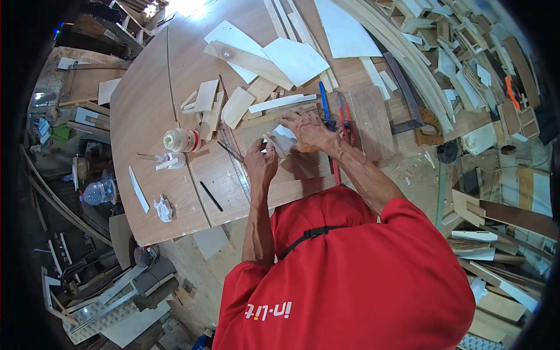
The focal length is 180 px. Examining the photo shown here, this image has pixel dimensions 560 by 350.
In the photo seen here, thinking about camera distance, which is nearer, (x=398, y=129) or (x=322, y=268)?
(x=322, y=268)

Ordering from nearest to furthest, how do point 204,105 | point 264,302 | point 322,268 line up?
1. point 264,302
2. point 322,268
3. point 204,105

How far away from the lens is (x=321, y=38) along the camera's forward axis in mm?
452

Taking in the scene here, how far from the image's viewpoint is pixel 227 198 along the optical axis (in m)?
0.595

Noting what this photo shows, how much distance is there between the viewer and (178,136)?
477mm

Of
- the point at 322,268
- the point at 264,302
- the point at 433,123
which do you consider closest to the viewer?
the point at 264,302

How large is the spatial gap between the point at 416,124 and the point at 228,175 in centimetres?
61.5

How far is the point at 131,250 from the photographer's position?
160.7 centimetres

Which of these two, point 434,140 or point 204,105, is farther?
point 204,105

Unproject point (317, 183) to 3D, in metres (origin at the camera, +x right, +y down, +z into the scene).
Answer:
(0.080, 0.007, 0.521)

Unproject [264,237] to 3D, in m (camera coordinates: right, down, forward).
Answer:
(-0.056, 0.124, 0.382)

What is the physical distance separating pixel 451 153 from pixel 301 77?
4.418 feet

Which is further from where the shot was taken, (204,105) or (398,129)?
(204,105)

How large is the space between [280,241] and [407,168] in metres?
1.185

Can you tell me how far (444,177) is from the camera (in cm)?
106.9

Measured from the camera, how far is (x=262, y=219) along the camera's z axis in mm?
388

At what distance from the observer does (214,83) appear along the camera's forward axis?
54.3 centimetres

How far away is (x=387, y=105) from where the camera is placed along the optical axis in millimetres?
444

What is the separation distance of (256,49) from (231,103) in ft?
0.692

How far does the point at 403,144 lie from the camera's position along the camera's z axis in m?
0.453

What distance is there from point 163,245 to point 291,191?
2.185 meters

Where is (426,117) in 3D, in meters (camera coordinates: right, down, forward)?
(0.412, -0.192, 0.400)

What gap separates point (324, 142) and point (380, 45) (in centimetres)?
40.1
